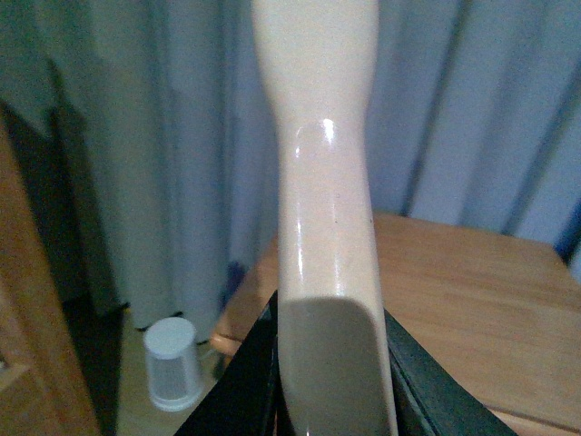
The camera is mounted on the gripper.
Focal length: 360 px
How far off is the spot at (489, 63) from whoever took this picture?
56.7 cm

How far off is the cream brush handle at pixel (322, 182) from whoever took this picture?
8.3 cm

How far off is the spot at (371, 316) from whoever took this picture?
7.2 cm

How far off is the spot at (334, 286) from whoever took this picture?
7.3 cm

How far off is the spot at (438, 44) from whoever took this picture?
57.7 cm

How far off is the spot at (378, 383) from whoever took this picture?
6.8 cm

